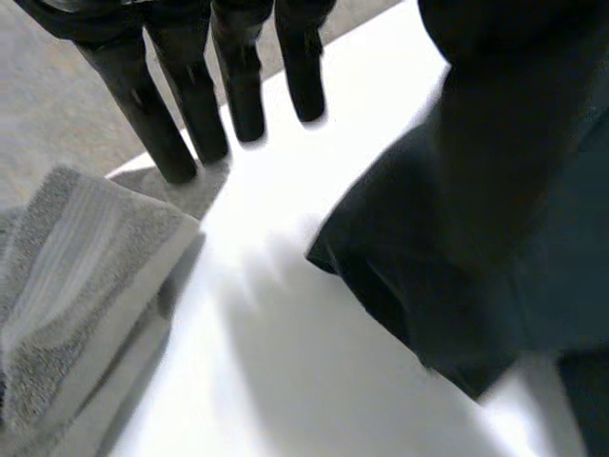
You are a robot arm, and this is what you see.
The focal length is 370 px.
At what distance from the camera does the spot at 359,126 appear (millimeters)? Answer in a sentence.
The spot at 359,126 sits 365 millimeters from the camera.
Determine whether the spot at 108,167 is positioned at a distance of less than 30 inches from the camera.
yes
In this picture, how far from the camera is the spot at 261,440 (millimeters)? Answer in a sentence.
The camera sees the spot at 261,440 at a depth of 193 millimeters.
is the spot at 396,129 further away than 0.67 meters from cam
no
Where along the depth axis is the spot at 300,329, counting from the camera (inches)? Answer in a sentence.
The distance between the lens and the spot at 300,329 is 9.1 inches.
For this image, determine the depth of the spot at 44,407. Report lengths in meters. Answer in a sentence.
The spot at 44,407 sits 0.189 meters from the camera.
